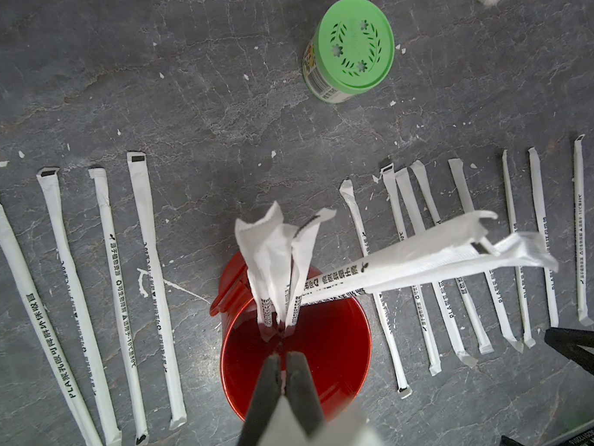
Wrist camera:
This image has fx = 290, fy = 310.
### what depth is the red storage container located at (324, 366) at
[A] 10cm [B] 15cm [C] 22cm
C

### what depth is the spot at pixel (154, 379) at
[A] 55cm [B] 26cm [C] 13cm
B

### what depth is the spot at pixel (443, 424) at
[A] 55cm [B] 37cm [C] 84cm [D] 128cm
B

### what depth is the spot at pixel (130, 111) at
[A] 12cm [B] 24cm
B

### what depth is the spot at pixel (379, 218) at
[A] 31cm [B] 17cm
A

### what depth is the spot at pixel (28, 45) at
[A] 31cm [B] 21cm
B

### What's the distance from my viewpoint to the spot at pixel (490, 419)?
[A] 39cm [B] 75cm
A

